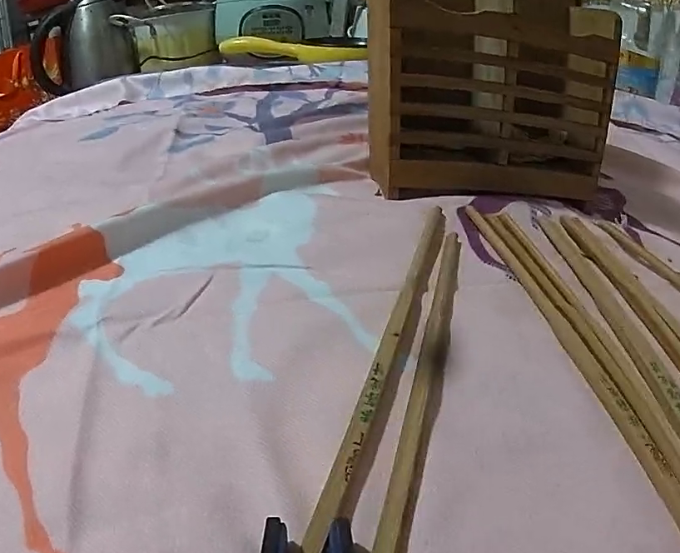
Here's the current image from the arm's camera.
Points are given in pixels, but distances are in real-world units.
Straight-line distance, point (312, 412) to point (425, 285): 8.9cm.
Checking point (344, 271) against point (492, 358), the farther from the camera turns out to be point (344, 271).
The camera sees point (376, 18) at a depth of 27.6cm.
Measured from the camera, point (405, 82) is 26.6cm away.
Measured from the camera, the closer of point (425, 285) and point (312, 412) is point (312, 412).
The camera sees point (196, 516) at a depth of 12.0cm.
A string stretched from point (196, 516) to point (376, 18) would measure 27.4cm.
